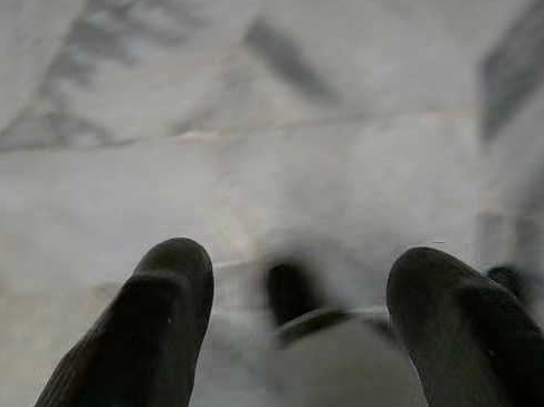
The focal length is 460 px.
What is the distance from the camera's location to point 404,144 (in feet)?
2.185

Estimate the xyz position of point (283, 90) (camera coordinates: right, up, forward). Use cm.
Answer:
(1.6, 16.5, 67.9)

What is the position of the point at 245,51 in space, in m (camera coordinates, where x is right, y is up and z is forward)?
(-0.040, 0.224, 0.686)

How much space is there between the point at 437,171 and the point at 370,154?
99mm

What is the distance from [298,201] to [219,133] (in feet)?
0.505

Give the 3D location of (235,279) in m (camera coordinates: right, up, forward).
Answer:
(-0.054, -0.111, 0.662)

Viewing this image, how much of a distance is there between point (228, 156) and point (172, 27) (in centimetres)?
21.5

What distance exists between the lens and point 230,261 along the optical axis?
66.4cm

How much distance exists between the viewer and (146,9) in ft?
2.298

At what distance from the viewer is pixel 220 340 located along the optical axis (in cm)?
65.6

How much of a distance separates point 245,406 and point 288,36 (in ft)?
1.791

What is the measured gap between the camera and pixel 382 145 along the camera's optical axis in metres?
0.667

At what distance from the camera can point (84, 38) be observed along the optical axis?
707 millimetres

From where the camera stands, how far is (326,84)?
67.7cm

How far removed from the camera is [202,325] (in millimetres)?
94

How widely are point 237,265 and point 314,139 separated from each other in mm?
216

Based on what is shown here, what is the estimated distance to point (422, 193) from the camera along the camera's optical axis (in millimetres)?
660

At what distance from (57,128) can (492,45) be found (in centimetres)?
65.9
